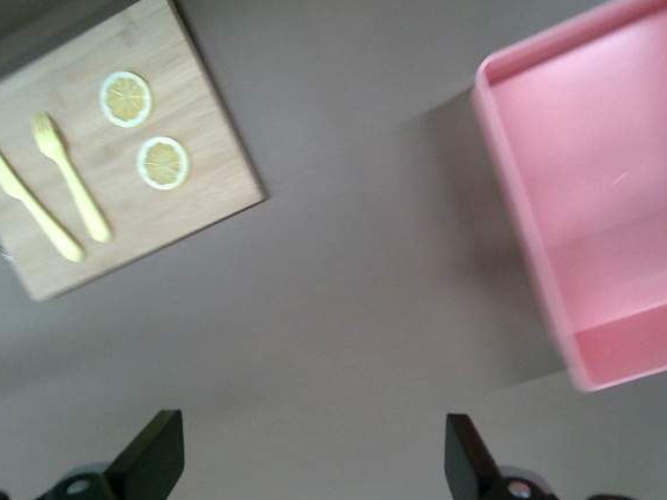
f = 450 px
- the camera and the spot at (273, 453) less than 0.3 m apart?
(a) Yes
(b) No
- (b)
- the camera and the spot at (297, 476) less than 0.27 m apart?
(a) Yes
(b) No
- (b)
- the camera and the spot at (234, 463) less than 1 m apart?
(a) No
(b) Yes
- (b)
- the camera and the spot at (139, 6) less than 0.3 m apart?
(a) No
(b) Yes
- (a)
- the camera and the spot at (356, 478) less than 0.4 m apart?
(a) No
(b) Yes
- (a)
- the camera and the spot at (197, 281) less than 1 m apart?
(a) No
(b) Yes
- (b)
